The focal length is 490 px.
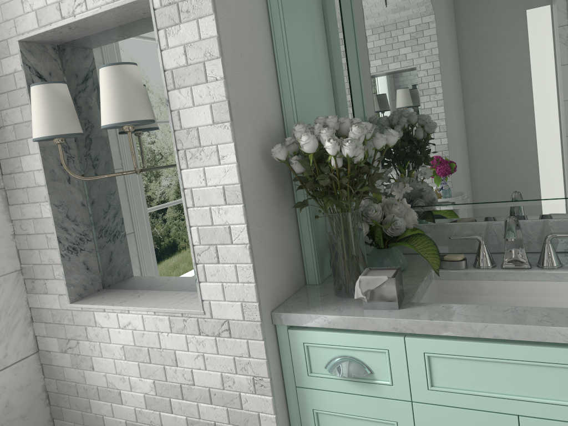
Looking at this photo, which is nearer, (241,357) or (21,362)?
(241,357)

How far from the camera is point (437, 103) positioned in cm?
203

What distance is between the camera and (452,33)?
1.96 metres

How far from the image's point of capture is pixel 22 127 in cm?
202

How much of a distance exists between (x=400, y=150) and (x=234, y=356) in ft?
3.59

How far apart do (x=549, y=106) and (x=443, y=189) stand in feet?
1.66

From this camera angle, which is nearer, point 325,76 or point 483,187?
point 483,187

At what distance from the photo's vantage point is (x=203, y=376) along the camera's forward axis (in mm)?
1798

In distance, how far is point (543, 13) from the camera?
1.81 metres

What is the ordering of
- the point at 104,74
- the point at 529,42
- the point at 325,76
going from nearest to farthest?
the point at 104,74, the point at 529,42, the point at 325,76

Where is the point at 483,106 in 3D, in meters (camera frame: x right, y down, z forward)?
(0.79, -0.34, 1.95)

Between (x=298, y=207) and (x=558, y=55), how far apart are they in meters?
1.11

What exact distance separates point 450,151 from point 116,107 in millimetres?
1313

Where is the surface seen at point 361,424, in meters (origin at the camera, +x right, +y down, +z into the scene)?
(0.26, 0.77, 1.63)

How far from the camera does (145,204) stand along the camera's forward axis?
2.03m

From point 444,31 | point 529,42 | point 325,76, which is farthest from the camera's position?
point 325,76

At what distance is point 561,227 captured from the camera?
189 cm

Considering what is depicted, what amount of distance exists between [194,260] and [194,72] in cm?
64

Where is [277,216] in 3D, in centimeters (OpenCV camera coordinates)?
(-3, 9, 179)

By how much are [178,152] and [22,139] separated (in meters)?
0.81

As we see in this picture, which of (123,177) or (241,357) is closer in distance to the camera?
(241,357)

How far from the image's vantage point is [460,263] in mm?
1868

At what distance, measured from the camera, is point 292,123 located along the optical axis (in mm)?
1862
